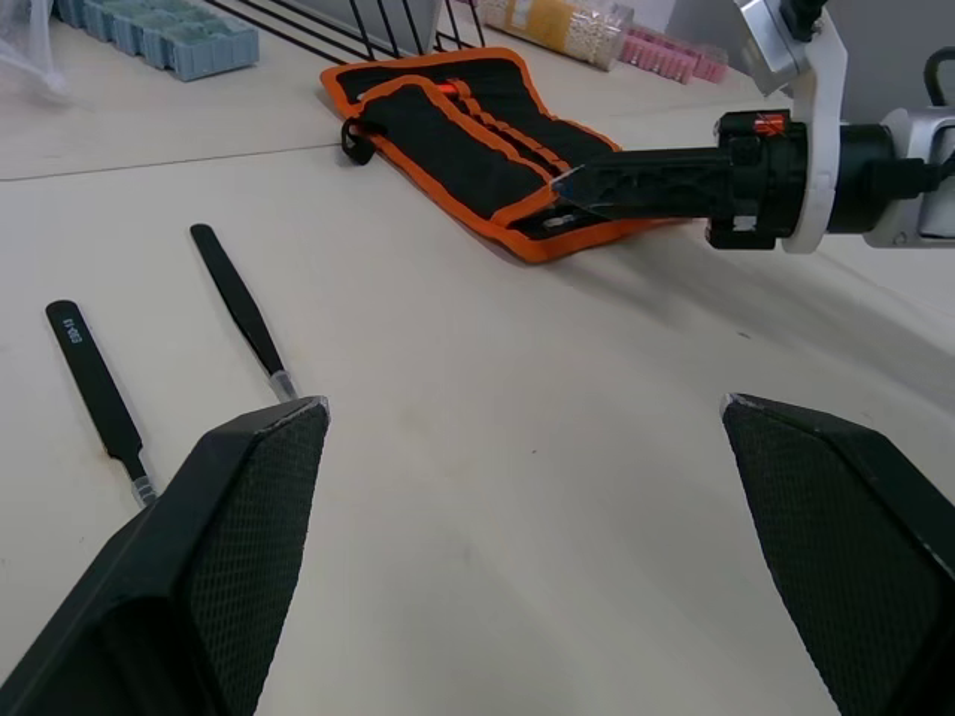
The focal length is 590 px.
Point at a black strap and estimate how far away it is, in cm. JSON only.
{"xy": [355, 145], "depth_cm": 31.9}
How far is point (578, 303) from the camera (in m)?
0.265
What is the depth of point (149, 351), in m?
0.189
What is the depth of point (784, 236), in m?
0.263
